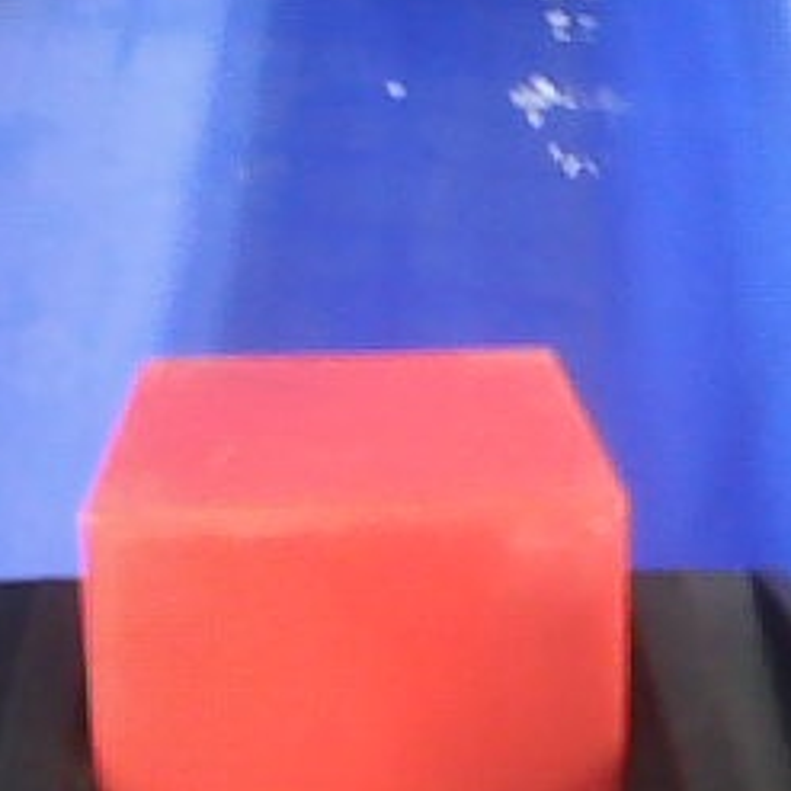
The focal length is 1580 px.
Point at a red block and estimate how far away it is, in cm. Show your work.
Pixel: (360, 587)
Edges: (89, 677), (624, 663)
Apparent size = sqrt((624 - 89)^2 + (677 - 663)^2) = 535 px
Physical size: about 3.4 cm
Distance = focal length * physical size / apparent size = 1580 * 3.4 / 535 = 10.0 cm
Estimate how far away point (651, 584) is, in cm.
11.3
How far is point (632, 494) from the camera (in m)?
0.412
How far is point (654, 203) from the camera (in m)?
0.419
